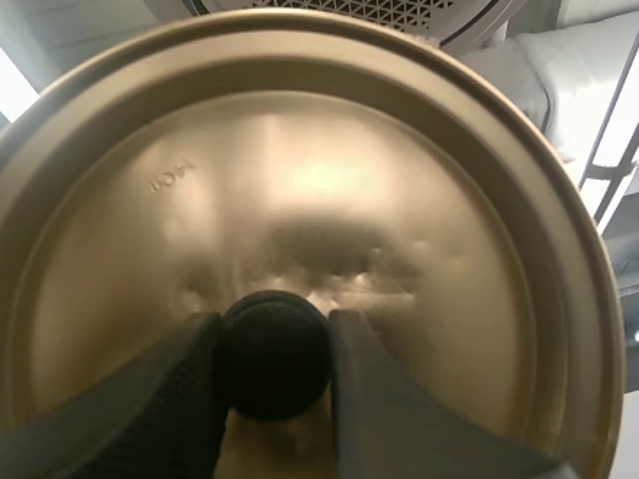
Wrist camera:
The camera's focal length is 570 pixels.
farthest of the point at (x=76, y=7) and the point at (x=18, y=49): The point at (x=76, y=7).
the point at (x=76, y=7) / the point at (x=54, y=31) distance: 0.12 m.
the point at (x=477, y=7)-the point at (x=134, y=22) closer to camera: The point at (x=477, y=7).
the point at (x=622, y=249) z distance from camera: 2.68 m.
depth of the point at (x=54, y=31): 1.83 m.
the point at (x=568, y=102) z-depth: 1.55 m.
